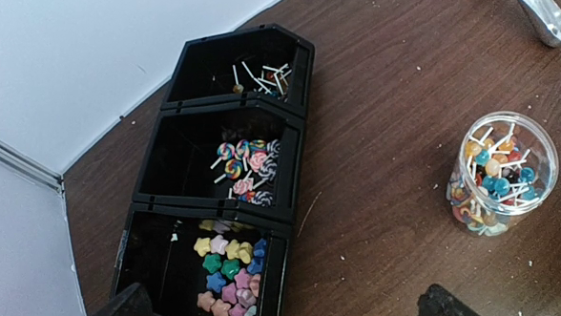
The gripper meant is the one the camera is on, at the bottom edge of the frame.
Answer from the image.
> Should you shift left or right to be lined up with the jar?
right
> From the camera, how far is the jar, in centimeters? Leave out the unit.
22.6
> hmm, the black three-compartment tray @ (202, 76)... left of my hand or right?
left
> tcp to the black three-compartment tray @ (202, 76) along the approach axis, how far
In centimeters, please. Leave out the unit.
38.7
